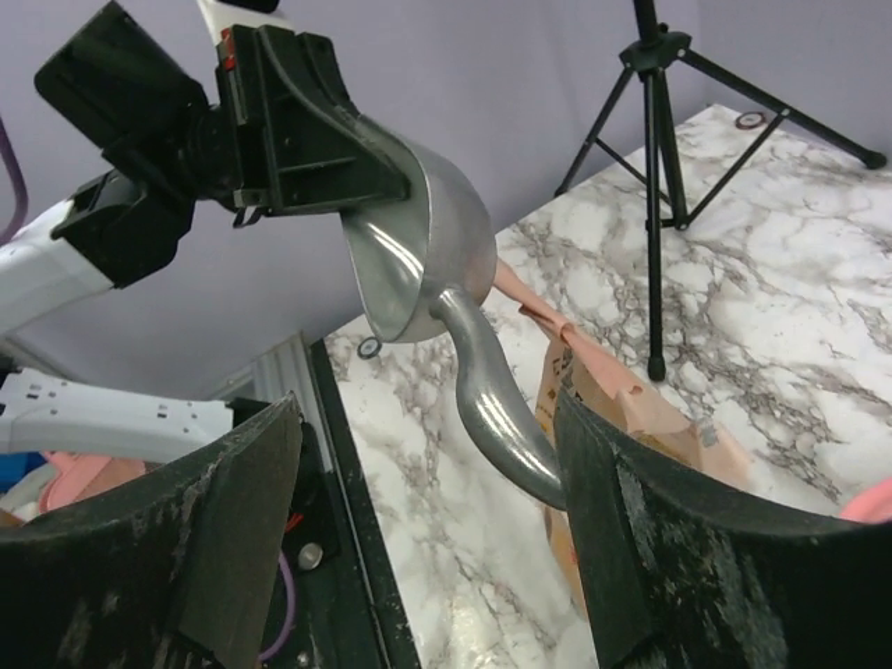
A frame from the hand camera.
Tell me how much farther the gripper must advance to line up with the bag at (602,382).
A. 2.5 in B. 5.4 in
A

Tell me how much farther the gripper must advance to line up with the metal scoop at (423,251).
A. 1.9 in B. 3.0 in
B

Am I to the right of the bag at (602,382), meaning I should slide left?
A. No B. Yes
A

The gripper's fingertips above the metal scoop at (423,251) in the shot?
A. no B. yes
A

